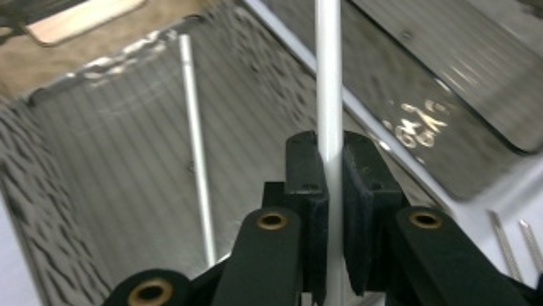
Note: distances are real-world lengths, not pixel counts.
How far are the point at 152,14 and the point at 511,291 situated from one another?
1.007ft

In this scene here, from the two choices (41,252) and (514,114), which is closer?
(41,252)

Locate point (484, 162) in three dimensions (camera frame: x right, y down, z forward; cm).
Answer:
(11.3, 0.5, 18.8)

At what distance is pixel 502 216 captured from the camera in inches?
8.98

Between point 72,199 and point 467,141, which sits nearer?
point 467,141

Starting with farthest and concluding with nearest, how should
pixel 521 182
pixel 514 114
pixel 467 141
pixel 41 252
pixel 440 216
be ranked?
pixel 514 114 > pixel 521 182 > pixel 467 141 > pixel 41 252 > pixel 440 216

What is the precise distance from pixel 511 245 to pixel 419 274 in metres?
0.208

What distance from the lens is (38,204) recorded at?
197mm

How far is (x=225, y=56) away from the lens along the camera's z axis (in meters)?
0.294

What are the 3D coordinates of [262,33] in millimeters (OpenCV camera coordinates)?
(-5, -72, 218)

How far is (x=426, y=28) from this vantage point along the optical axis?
11.77 inches

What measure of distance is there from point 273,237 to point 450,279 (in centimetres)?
3.0

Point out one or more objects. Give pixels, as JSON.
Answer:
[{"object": "white chopstick", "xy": [327, 60]}]

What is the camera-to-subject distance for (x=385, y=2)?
1.033 ft

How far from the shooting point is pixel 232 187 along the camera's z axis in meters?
0.246

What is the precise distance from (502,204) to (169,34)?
0.281 metres

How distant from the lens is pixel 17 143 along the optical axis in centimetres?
22.1

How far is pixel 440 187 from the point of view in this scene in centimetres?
23.9
